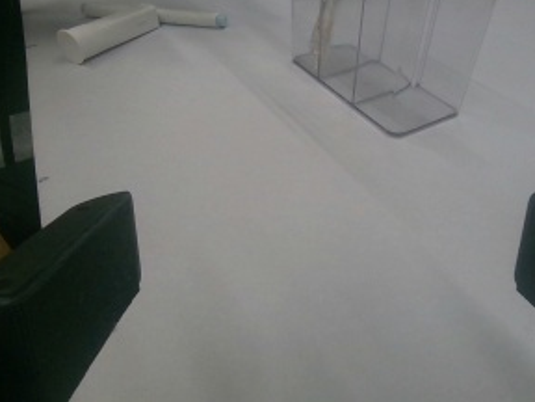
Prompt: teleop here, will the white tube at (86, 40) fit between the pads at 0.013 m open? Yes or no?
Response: no

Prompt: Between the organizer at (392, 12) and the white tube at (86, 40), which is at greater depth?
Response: the white tube

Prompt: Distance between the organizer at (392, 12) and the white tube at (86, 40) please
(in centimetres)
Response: about 23.7 cm

